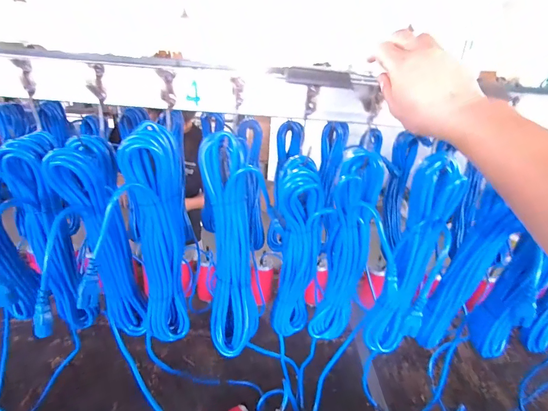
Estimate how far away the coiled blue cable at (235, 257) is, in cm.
47.3
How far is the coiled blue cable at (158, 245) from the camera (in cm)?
47.8
